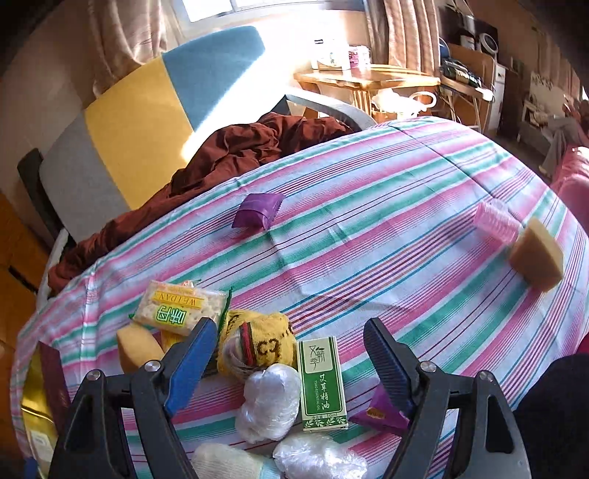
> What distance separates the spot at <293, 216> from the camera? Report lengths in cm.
28.4cm
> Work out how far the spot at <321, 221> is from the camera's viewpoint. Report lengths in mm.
271mm
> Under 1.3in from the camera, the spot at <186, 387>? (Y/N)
N
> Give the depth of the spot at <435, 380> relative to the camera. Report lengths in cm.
6.0cm
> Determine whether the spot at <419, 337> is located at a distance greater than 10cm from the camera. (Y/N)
Y
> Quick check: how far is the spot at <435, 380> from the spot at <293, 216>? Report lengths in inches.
9.8in
